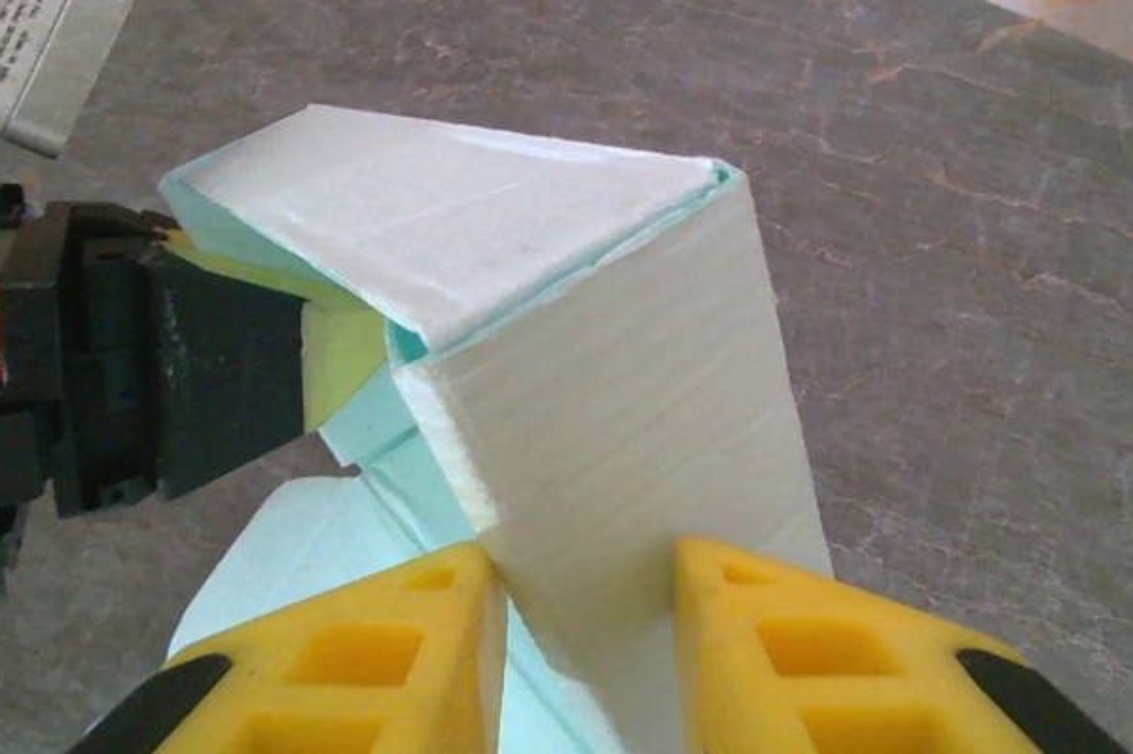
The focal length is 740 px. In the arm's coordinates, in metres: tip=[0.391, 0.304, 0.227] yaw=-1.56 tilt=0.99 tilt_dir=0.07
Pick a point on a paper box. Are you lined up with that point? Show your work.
Paper box: pixel (637, 430)
Spot straight below the gripper: (590, 571)
Offset right in the picture ≈ 0.007 m
Offset up in the picture ≈ 0.013 m
Picture right, in the arm's axes = (cos(yaw), sin(yaw)) = (cos(-1.56), sin(-1.56)) = (0.011, -1.000)
Picture up, in the arm's axes = (-sin(yaw), cos(yaw)) = (1.000, 0.011)
Move = offset right · picture right + offset up · picture up = 0.007 · (0.011, -1.000) + 0.013 · (1.000, 0.011) = (0.013, -0.007) m
Goal = tip + move = (0.391, 0.304) + (0.013, -0.007) = (0.404, 0.297) m
Length of the move = √(0.013² + (-0.007)²) = 0.015 m
Lined up (within 0.02 m)? 0.015 < 0.02, so yes
